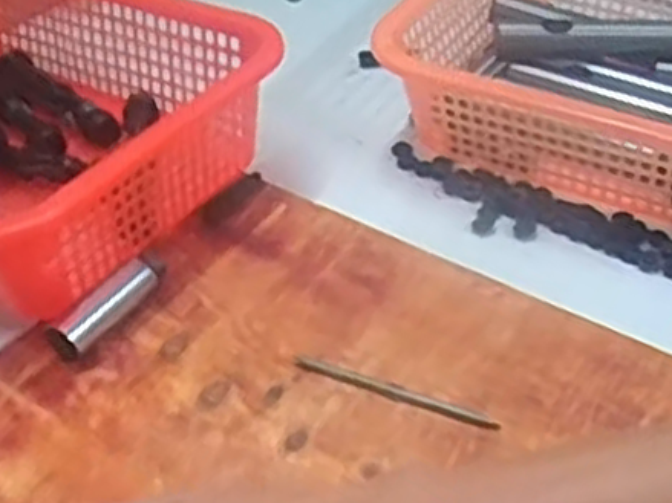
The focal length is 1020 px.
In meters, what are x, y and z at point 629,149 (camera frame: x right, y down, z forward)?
(0.181, -0.063, 0.609)

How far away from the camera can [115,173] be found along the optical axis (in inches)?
22.85

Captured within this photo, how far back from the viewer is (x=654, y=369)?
20.86 inches

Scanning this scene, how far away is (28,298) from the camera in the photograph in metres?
0.576

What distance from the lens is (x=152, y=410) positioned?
0.543 m

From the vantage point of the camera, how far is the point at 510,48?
0.750 metres

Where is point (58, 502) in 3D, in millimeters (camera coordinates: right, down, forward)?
(-130, 120, 506)

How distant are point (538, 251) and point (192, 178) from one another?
22.1 cm

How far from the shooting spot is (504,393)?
531 mm

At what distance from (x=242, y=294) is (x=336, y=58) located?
297 mm

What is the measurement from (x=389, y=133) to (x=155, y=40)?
173mm

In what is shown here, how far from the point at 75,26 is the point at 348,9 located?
0.836ft

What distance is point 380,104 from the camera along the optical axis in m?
0.761

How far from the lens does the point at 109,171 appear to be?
1.897ft

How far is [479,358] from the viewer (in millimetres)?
551

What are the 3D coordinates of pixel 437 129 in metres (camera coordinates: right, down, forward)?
(0.071, -0.084, 0.691)

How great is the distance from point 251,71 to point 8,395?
0.235 metres
